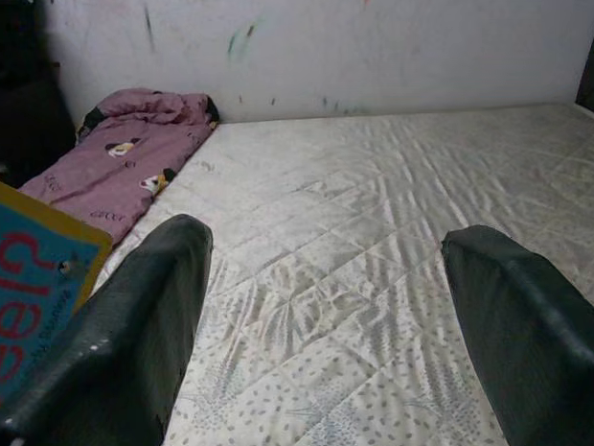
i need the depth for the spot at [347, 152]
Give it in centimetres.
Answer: 112.0 centimeters
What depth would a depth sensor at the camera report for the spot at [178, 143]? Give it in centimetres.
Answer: 121.1 centimeters
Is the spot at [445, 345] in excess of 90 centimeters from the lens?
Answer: No
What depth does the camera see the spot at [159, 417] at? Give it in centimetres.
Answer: 7.1 centimeters
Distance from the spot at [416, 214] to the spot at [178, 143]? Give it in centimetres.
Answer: 76.6 centimeters
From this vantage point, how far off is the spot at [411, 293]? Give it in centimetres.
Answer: 63.8 centimeters
